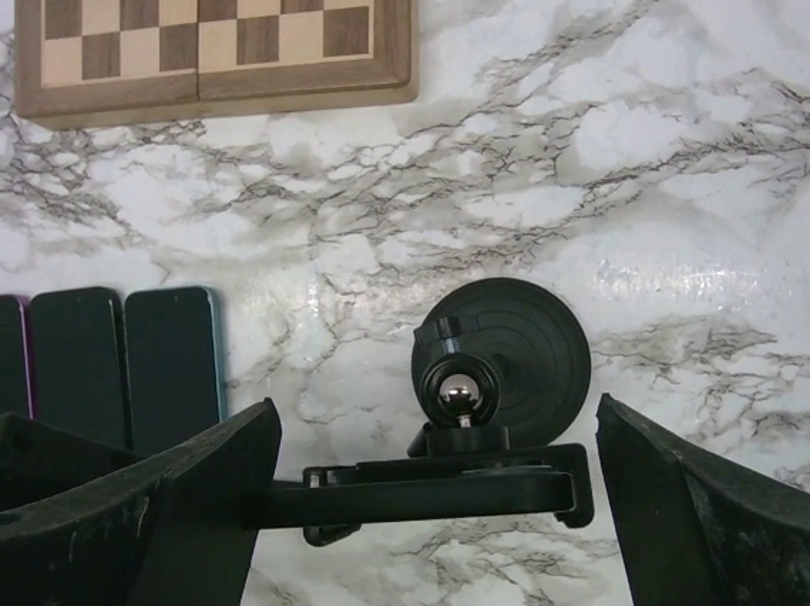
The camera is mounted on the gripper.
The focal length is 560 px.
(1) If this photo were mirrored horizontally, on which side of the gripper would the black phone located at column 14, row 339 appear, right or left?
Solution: right
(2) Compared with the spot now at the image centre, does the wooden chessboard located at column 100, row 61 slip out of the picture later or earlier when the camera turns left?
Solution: later
